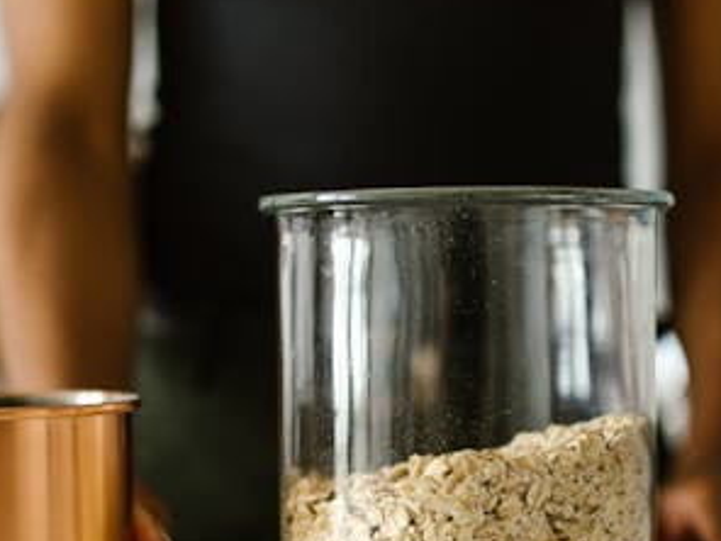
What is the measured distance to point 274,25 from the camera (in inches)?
44.9

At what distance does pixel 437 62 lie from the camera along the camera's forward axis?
1140 millimetres

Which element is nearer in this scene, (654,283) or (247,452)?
(654,283)

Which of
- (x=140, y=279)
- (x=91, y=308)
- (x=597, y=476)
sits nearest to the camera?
(x=597, y=476)

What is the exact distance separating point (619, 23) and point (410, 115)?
0.17 meters

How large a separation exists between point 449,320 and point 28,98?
489mm

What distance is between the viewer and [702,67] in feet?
3.87

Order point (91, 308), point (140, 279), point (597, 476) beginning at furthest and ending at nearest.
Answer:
point (140, 279) → point (91, 308) → point (597, 476)

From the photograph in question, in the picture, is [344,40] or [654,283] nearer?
[654,283]

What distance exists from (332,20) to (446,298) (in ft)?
1.70

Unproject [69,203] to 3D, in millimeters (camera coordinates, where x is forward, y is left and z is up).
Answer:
(1025, 172, 39)

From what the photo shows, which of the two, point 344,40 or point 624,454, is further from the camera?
point 344,40

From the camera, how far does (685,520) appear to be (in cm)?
84

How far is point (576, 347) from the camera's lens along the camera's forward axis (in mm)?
660

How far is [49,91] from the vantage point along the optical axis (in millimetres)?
1058

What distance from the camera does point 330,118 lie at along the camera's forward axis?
1.14 meters

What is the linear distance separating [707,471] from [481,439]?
0.89ft

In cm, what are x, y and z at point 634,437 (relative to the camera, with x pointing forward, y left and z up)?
(67, -11, -7)

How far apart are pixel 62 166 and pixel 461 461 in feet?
1.57

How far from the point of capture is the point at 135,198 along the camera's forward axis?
121cm

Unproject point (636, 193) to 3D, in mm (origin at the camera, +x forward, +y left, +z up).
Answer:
(655, -107, 30)

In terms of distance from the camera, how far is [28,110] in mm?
1050

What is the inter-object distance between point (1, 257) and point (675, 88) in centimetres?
49
